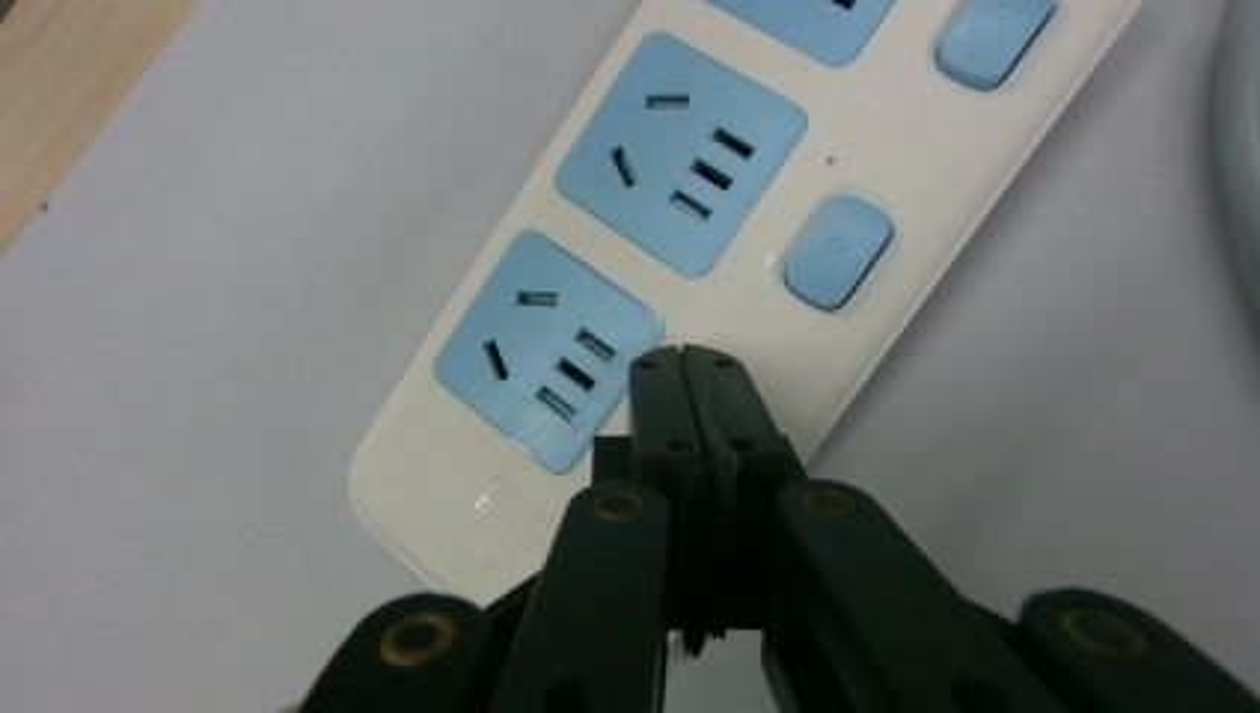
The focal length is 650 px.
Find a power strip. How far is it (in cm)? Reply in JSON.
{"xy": [797, 138], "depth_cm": 10.8}
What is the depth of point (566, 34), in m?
0.155
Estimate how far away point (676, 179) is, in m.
0.114
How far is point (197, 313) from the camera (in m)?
0.180
